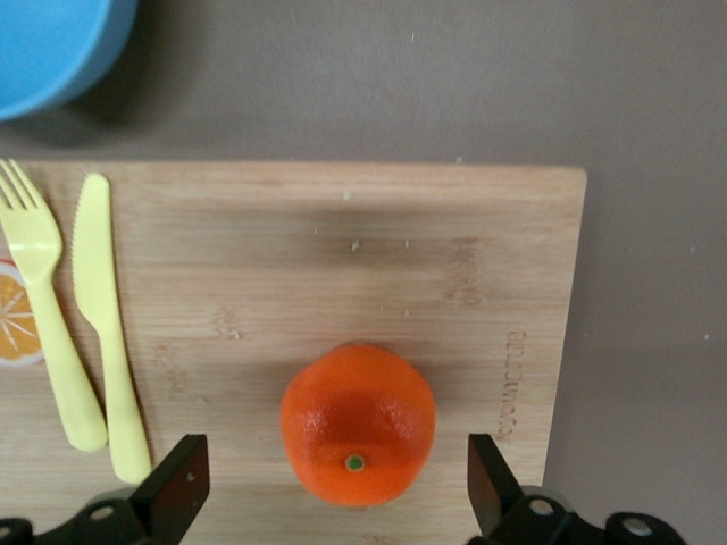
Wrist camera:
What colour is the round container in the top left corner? Blue
What is the depth value of the orange at 357,424 (inches)? Digits only. 7.4
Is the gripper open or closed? Open
What is the direct line distance between the orange at 357,424 and the surface at 50,236 (inches)? Digits only. 6.8
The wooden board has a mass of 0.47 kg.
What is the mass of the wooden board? The wooden board has a mass of 0.47 kg.
What's the camera depth reading for the surface at 315,117 (inches)? Digits only. 8.5
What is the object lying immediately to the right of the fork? A toy-like knife
